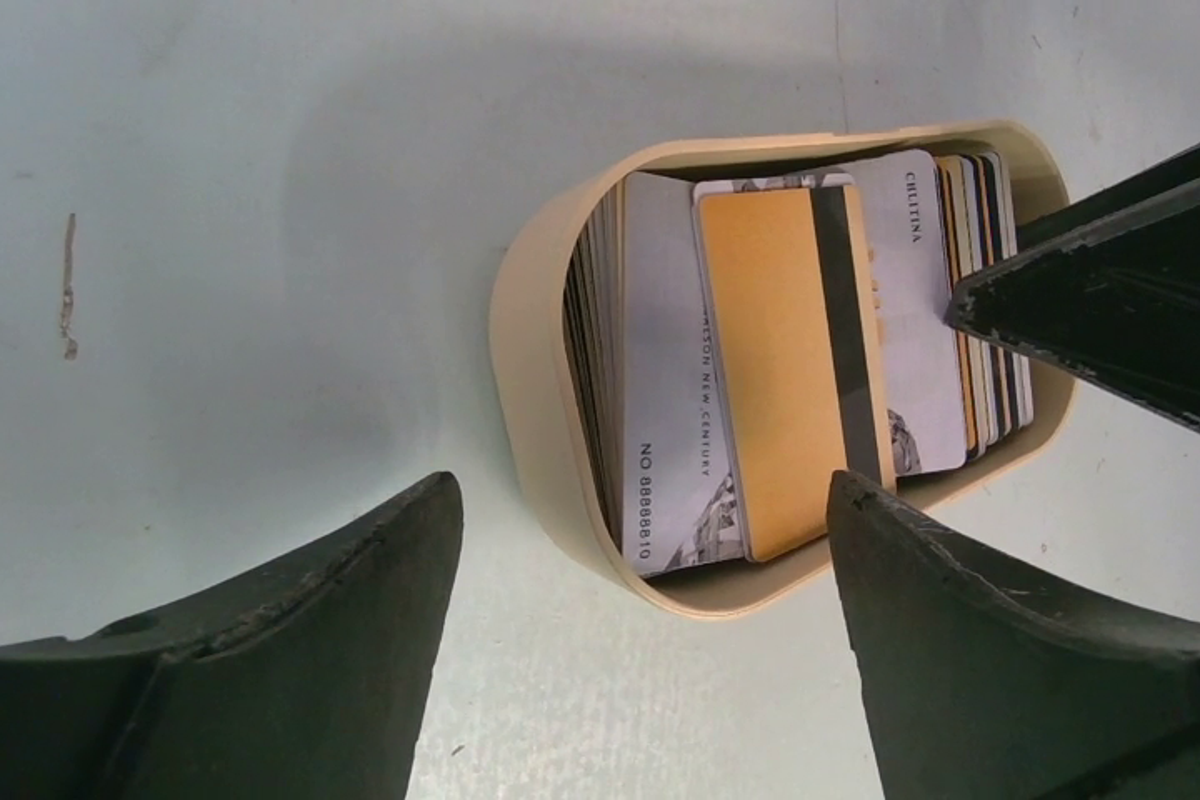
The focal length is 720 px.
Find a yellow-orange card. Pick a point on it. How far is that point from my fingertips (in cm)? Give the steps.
Where the fingertips would meet: pixel (642, 488), depth ≈ 14.9 cm
Yellow-orange card: pixel (782, 367), depth ≈ 17.1 cm
Forward = object depth − fingertip depth = 17.1 − 14.9 = 2.2 cm
Right of the fingertips ≈ 3.3 cm
Down from the fingertips ≈ -2.6 cm
Straight-line distance = √(forward² + right² + down²) = √(2.2² + 3.3² + (-2.6)²) = 4.7 cm
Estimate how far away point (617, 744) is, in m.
0.19
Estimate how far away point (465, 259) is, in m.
0.17
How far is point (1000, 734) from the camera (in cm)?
7.6
